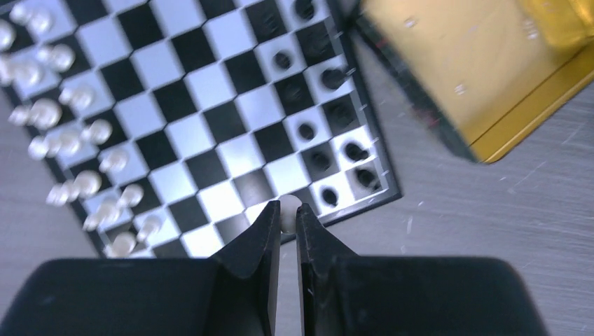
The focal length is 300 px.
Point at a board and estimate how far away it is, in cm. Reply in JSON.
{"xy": [223, 80], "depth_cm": 25.1}
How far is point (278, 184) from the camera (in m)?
0.272
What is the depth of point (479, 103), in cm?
28.4
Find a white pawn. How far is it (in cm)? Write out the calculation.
Position in the image: (95, 134)
Endpoints: (88, 141), (107, 122)
Size in pixels = sqrt((107 - 88)^2 + (141 - 122)^2) = 27 px
Real size ≈ 2.3 cm
Distance from the camera = focal length * real size / size in pixels = 300 * 2.3 / 27 = 25.6 cm
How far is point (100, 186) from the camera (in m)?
0.262
